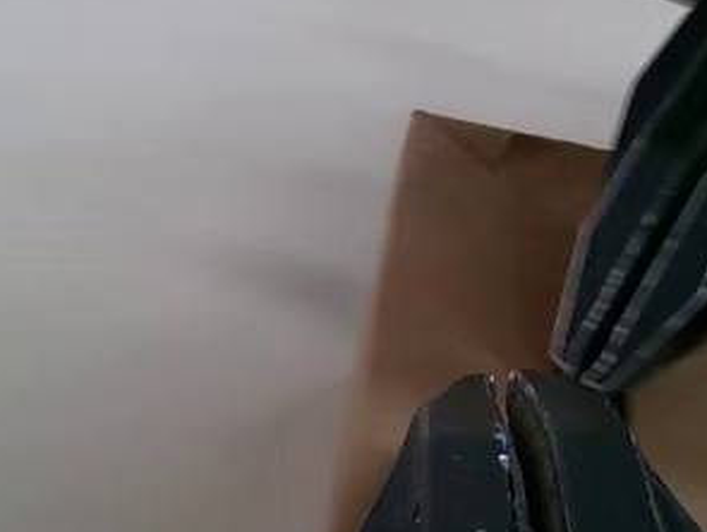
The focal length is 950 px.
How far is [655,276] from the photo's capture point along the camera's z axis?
10.6 centimetres

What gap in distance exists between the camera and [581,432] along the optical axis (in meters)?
0.072

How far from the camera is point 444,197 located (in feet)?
0.434

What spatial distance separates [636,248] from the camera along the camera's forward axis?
10.8 cm

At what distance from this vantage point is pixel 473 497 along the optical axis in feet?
0.221

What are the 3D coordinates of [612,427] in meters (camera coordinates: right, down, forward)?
(0.021, 0.013, 0.073)

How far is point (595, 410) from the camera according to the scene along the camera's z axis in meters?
0.076

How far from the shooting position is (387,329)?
0.117m

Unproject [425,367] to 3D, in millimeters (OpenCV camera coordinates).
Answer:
(9, 12, 110)

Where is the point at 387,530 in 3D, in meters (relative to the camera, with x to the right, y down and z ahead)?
(0.003, 0.020, 0.068)

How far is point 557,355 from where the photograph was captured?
0.108m

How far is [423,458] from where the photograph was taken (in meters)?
0.073
